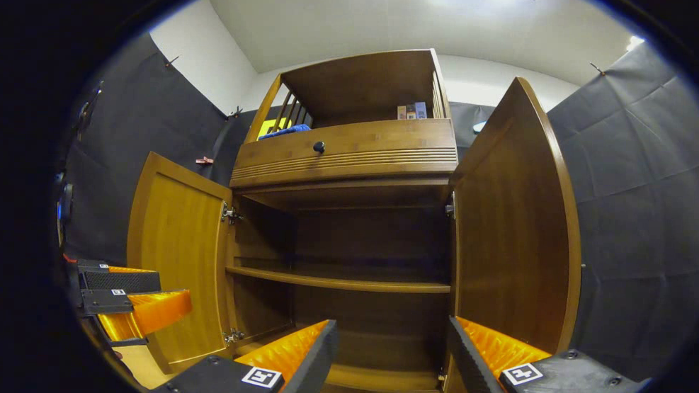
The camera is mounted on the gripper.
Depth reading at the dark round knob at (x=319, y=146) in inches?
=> 19.3 inches
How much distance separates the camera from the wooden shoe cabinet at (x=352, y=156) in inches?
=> 18.8 inches
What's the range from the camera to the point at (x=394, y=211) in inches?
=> 27.9 inches
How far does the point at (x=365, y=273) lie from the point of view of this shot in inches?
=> 26.1 inches
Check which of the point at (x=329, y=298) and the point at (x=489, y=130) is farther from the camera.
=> the point at (x=329, y=298)
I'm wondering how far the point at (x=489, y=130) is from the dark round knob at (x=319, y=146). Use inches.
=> 14.2 inches
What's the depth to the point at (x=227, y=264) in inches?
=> 19.5 inches
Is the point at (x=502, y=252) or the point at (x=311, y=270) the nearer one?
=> the point at (x=502, y=252)
